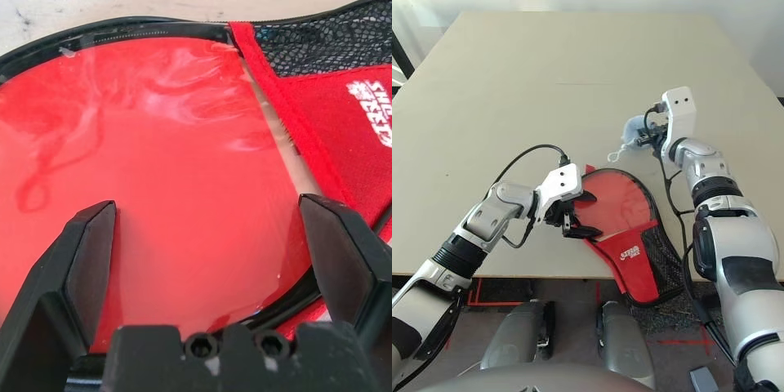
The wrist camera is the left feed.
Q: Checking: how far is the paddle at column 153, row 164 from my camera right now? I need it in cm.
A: 13.9 cm
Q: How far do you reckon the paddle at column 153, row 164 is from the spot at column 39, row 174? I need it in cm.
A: 4.9 cm
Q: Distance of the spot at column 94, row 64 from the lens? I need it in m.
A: 0.166 m
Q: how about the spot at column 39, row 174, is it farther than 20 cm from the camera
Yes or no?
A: no
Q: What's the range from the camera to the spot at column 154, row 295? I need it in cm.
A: 11.6 cm
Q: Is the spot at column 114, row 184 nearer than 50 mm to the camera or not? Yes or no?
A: no
